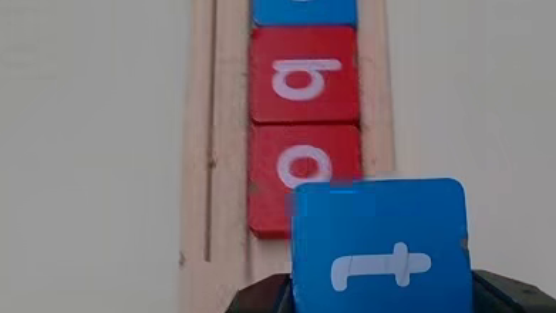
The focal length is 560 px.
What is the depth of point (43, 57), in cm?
17.5
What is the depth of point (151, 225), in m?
0.161
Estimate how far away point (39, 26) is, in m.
0.177
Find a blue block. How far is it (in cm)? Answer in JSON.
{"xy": [381, 268], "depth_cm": 9.6}
